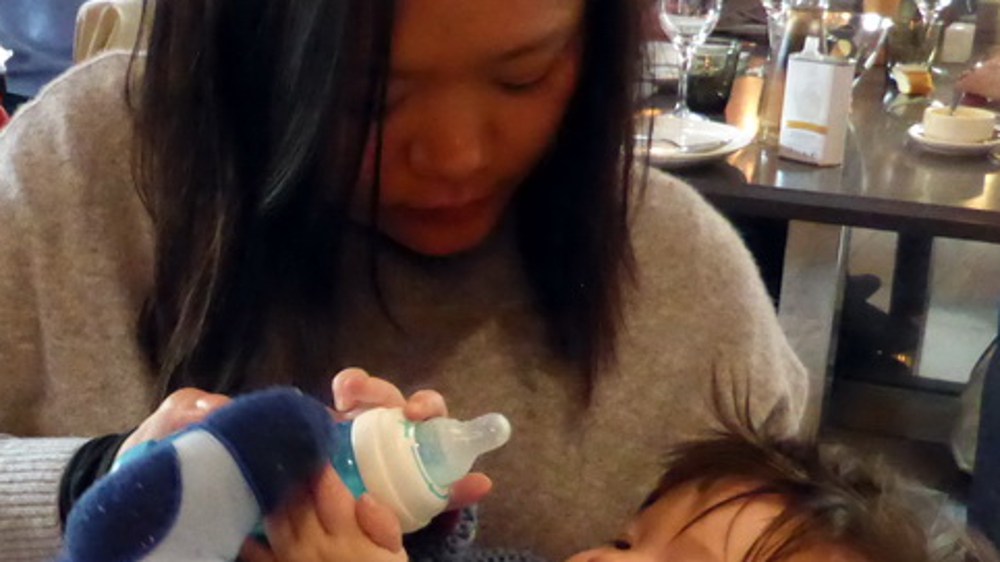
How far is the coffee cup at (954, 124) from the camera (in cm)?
210.4
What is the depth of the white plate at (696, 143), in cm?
200.7
